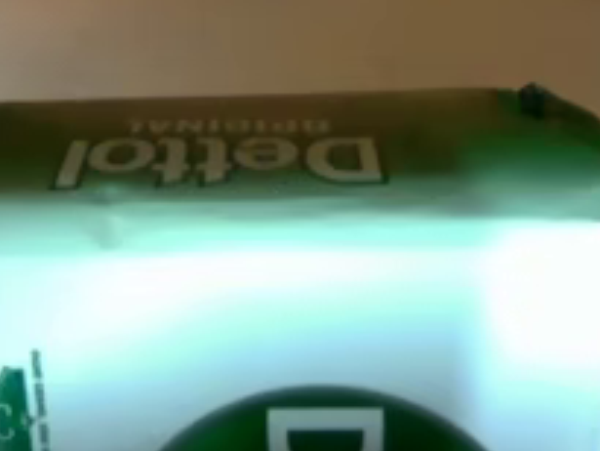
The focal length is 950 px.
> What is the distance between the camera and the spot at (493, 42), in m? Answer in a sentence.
In camera coordinates, the spot at (493, 42) has a depth of 0.209 m.
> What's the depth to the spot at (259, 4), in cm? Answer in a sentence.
The camera is separated from the spot at (259, 4) by 21.6 cm.
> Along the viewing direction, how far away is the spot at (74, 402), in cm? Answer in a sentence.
Looking through the camera, the spot at (74, 402) is about 6.1 cm away.
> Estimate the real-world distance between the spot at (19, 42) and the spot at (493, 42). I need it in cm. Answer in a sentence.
The vector from the spot at (19, 42) to the spot at (493, 42) has a length of 11.3 cm.
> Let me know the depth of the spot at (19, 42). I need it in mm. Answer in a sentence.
The spot at (19, 42) lies at roughly 228 mm from the camera.
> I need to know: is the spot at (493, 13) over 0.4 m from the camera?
no
